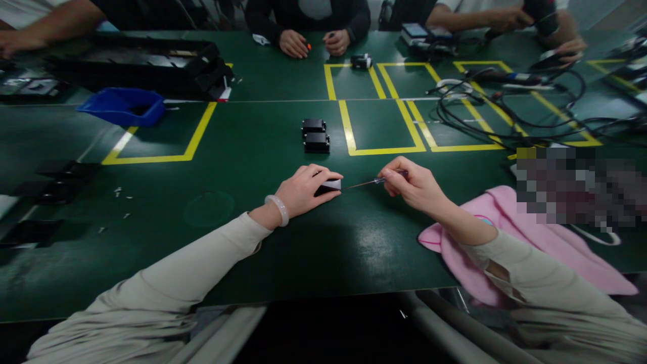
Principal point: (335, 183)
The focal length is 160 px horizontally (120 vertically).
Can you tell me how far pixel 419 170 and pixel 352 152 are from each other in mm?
194

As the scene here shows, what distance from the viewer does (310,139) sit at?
0.356 meters

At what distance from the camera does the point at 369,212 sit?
311 mm

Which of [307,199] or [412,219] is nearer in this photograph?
[307,199]

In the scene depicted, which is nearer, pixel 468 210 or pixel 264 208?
pixel 264 208

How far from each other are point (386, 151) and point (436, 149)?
124mm

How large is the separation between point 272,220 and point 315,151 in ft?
0.719

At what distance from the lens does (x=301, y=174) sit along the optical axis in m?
0.271

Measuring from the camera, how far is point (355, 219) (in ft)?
1.012

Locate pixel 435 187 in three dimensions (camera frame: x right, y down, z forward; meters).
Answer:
(0.134, 0.007, 0.215)

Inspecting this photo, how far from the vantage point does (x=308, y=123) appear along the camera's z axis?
1.246 ft

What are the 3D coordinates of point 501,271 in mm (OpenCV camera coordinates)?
(214, 150, 207)

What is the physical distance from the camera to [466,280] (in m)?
0.238

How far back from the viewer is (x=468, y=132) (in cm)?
43.1

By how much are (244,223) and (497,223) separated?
42.9 centimetres

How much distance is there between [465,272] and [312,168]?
32.1 cm

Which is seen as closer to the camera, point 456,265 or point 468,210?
point 456,265

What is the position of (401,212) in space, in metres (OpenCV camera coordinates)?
(0.129, 0.076, 0.315)

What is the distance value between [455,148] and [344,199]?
32.4 centimetres

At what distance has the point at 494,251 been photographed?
0.679 feet

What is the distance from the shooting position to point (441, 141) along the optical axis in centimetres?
40.7
